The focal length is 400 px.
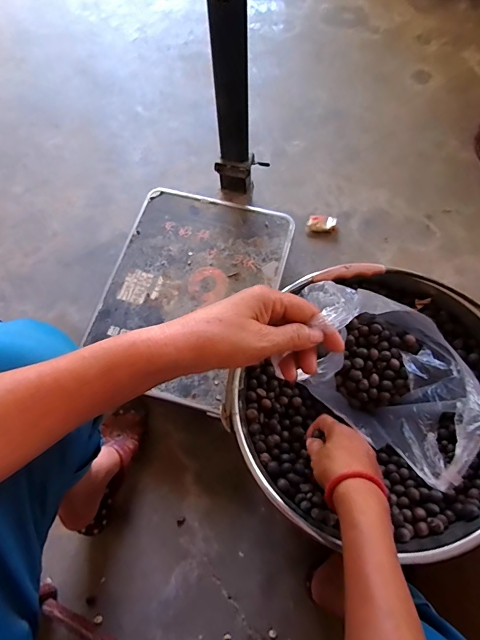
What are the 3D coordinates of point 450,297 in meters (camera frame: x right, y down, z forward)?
(0.270, -0.029, 0.516)

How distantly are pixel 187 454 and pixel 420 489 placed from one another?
409 millimetres

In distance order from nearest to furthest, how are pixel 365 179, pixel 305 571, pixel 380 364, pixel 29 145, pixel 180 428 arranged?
pixel 380 364 → pixel 305 571 → pixel 180 428 → pixel 365 179 → pixel 29 145

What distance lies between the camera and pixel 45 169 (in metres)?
1.015

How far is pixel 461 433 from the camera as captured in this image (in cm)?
34.7

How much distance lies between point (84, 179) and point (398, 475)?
948mm

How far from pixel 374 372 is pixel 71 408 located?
367 millimetres

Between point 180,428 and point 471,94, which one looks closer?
point 180,428

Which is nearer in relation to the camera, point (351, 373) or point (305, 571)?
point (351, 373)

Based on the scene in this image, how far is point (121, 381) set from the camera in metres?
0.273

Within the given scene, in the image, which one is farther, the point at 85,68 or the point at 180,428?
the point at 85,68

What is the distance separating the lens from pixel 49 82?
3.731ft

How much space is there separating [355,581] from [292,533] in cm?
39.8

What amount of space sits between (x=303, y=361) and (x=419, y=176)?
795 mm

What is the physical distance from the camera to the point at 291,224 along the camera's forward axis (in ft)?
2.608

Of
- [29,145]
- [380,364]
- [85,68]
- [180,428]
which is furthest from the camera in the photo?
[85,68]

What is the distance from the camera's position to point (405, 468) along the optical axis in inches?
18.91

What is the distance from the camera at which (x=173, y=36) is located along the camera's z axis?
3.899ft

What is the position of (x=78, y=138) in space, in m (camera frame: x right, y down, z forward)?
(-0.421, -0.474, 1.046)

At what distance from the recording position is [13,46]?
1215 mm

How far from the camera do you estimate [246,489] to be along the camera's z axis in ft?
2.275

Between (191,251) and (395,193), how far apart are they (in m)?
0.498

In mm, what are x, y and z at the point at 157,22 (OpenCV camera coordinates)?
(-250, -903, 1215)
